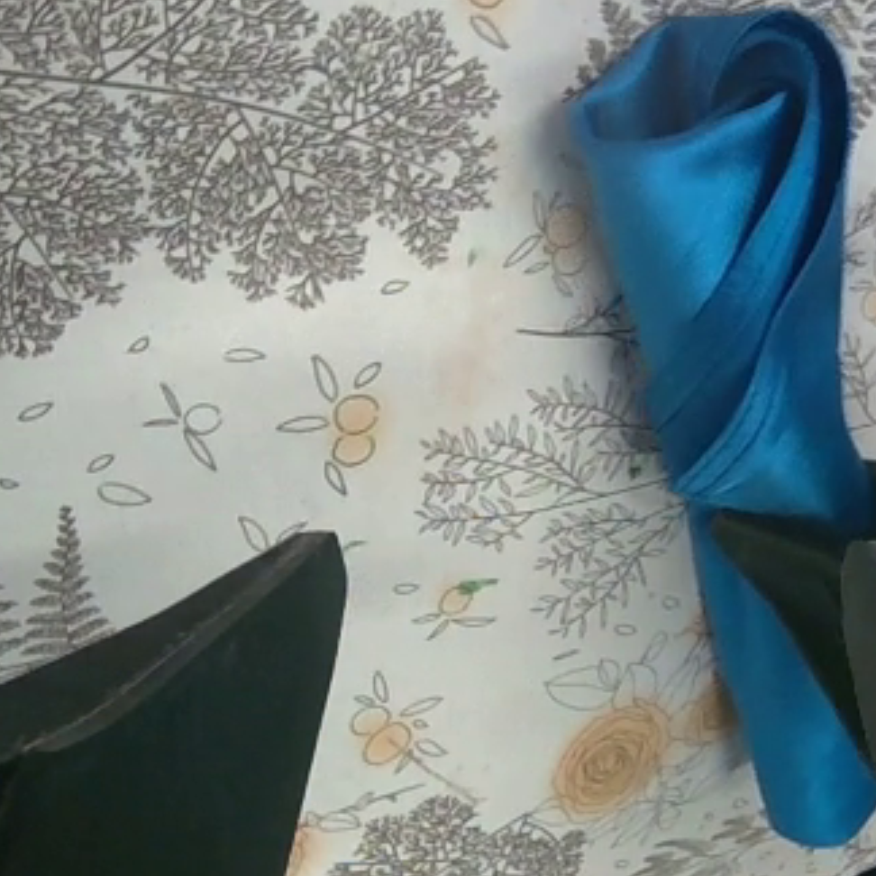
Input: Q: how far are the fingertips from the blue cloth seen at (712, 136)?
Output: 94 millimetres from the fingertips.
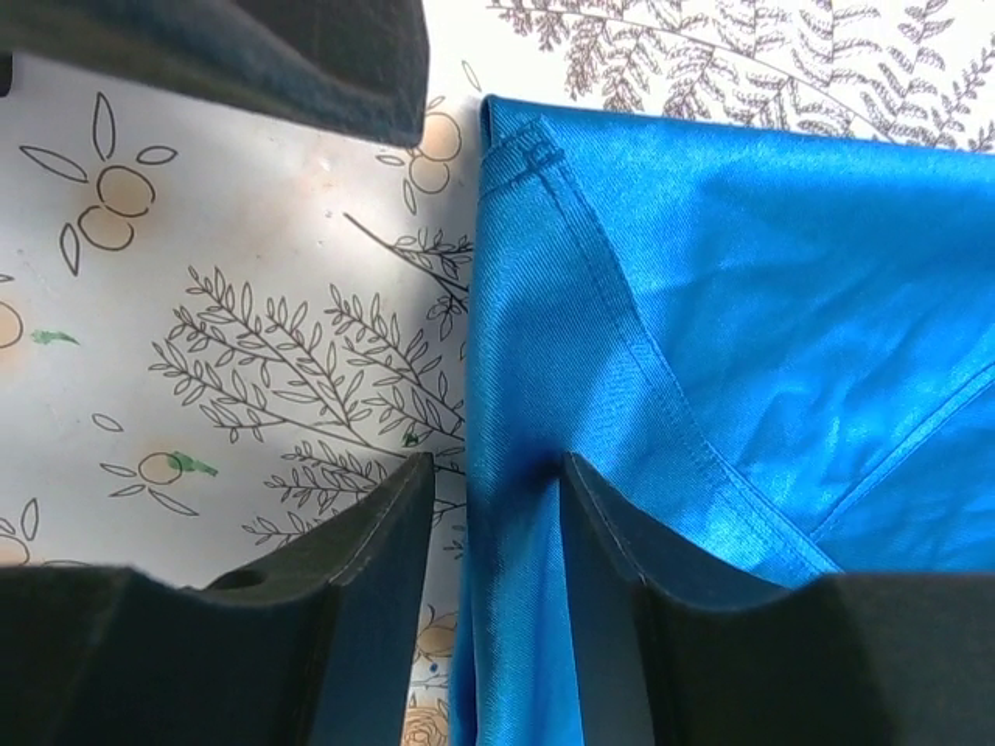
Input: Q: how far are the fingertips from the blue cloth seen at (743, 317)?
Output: 77 millimetres from the fingertips.
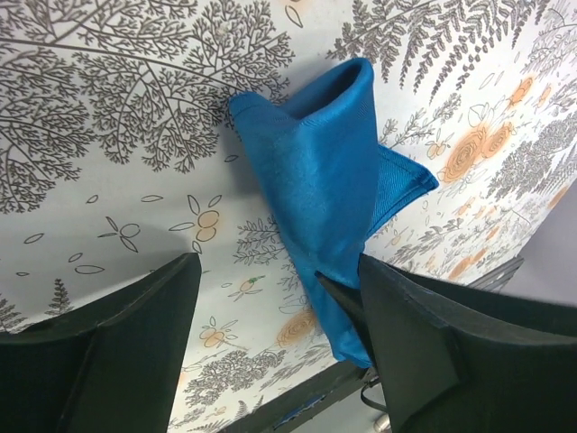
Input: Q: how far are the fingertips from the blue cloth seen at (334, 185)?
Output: 40 millimetres from the fingertips.
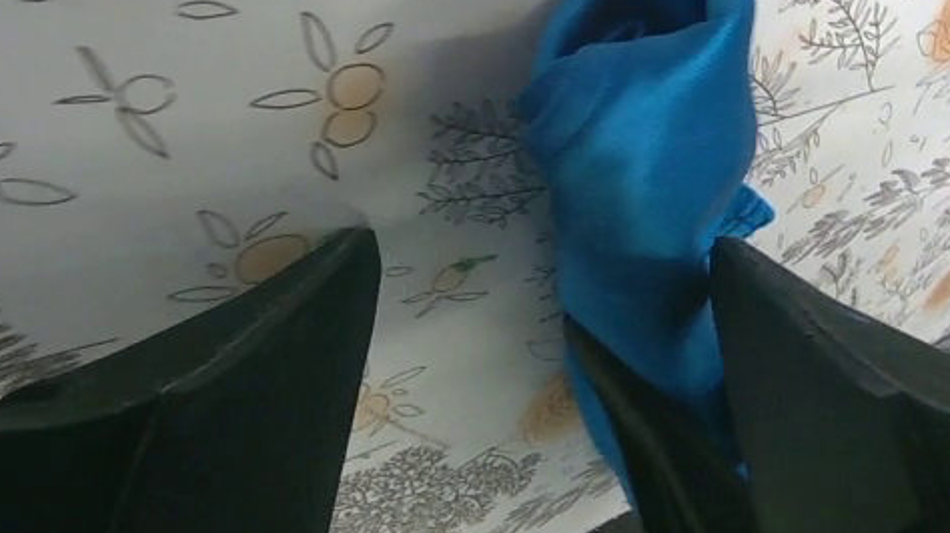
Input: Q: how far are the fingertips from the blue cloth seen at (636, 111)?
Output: 37 millimetres from the fingertips.
